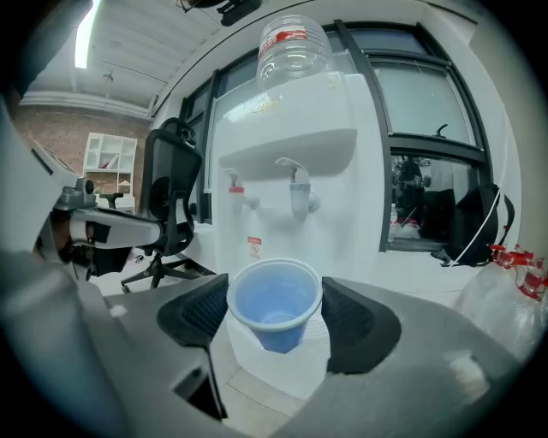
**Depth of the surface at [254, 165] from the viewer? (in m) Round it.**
Approx. 0.20 metres

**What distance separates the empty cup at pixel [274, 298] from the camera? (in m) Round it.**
Approx. 0.11 metres

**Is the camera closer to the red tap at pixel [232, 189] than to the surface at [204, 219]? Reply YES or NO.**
YES

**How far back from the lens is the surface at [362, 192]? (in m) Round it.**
Approx. 0.13 metres

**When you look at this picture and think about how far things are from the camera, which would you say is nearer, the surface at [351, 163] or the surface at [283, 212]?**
The surface at [351, 163]

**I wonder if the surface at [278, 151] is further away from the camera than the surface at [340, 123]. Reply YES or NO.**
YES

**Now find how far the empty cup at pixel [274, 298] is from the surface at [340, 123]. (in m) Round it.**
Approx. 0.20 metres

